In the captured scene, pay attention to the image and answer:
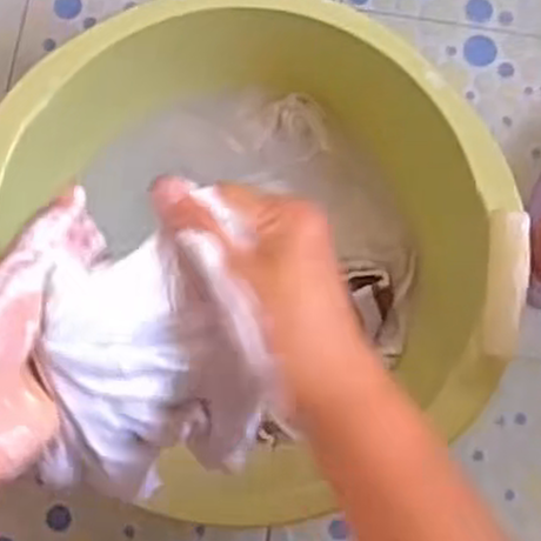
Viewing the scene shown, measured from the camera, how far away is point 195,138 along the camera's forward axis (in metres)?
0.742

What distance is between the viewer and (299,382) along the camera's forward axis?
0.351 m

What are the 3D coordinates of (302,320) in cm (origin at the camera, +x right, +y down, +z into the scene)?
(1.2, 1.9, 35.8)

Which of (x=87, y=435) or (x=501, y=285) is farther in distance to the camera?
(x=501, y=285)

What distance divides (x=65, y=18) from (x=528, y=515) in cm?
60.3

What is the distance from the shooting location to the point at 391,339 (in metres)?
0.745

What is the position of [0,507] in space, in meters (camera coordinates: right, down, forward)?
(-0.230, 0.199, 0.773)

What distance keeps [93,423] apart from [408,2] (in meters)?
0.590

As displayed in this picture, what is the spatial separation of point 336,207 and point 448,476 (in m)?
0.466

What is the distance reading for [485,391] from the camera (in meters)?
0.636

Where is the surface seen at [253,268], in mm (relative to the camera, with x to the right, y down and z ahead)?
(-7, -1, 362)

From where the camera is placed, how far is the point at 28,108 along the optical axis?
0.634m

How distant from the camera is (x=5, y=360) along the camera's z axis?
1.108ft

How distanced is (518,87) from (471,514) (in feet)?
1.905

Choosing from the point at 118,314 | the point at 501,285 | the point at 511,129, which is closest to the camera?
the point at 118,314

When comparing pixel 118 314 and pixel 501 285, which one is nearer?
pixel 118 314

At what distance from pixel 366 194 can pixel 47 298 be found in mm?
456

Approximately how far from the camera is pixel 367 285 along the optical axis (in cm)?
73.7

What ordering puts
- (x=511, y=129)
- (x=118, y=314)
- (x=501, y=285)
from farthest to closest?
(x=511, y=129) → (x=501, y=285) → (x=118, y=314)

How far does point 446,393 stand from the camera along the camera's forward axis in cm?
64.5

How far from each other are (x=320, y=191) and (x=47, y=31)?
303 millimetres

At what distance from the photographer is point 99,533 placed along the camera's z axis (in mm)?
776
